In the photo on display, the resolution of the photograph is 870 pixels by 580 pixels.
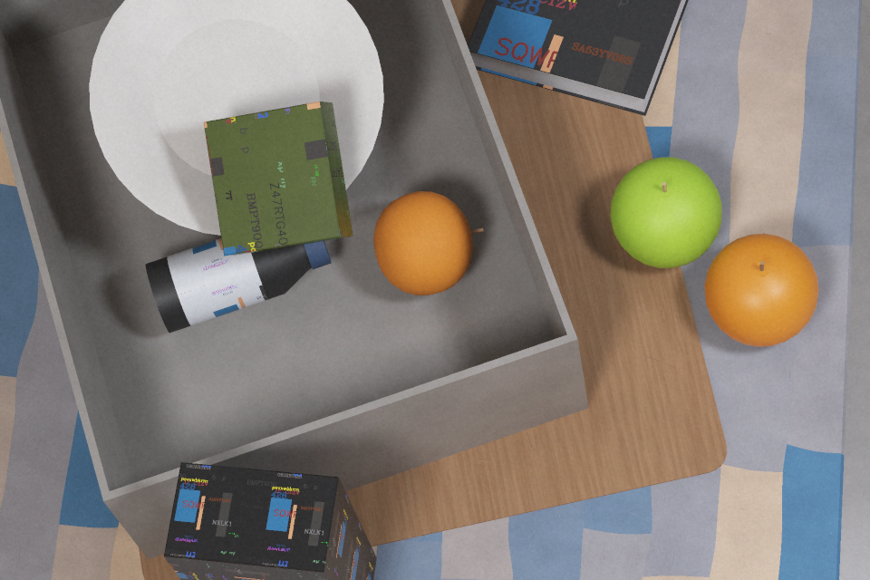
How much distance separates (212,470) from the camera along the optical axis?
1397 millimetres

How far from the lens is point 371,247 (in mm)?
1618

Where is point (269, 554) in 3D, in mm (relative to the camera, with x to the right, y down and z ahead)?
(-94, 150, 1373)

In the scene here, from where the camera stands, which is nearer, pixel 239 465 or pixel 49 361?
pixel 239 465

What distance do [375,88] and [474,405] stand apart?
0.222 meters

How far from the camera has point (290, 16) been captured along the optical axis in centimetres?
157.7

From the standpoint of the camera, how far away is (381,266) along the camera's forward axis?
1.572m

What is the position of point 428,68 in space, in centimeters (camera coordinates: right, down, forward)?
(-0.5, -15.3, 166.6)

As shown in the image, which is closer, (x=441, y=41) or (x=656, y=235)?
(x=656, y=235)

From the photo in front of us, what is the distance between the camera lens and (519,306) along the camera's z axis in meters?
1.589

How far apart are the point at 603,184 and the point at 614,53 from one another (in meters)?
0.090

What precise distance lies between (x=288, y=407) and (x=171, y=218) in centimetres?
14.8

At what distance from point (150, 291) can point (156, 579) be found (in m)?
0.200

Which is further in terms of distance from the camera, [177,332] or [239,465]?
[177,332]

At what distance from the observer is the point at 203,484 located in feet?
4.573

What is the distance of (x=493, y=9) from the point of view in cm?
165.3

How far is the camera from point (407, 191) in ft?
5.352
